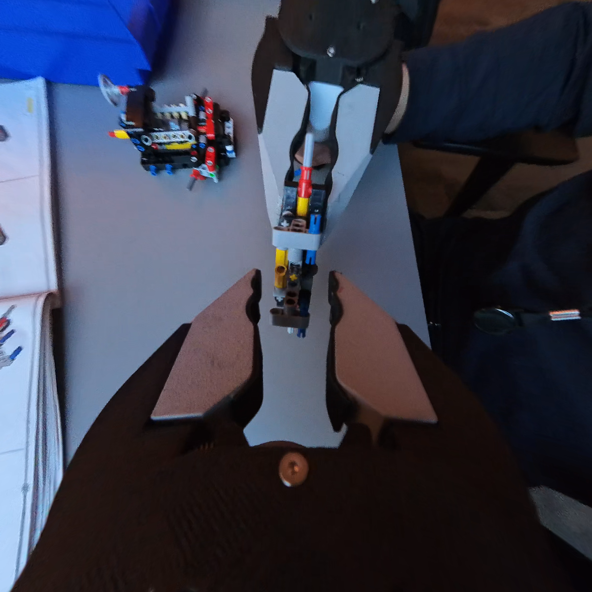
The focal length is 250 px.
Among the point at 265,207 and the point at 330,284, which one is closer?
the point at 330,284

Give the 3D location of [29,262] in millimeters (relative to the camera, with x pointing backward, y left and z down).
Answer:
(-222, 238, -30)

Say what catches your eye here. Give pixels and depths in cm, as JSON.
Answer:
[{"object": "blue bin", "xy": [70, 35], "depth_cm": 23.6}, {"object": "grey table", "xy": [160, 256], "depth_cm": 23.8}]

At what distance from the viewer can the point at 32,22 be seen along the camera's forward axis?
8.91 inches

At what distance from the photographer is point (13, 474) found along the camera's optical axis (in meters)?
0.177

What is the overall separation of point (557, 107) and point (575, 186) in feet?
0.322

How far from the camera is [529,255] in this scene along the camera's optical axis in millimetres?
237

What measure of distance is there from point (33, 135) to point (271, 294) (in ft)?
0.981

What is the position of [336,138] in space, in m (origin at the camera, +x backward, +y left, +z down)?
(-0.157, -0.026, -0.100)

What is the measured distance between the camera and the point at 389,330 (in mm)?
90

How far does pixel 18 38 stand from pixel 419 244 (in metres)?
0.504

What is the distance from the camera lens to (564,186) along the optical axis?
25.4 cm

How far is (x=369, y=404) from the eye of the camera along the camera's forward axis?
2.58 inches

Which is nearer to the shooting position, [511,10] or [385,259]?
[385,259]

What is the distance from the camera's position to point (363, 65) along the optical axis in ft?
0.507

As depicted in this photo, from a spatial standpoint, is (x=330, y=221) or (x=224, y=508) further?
(x=330, y=221)

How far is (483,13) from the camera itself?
1463mm
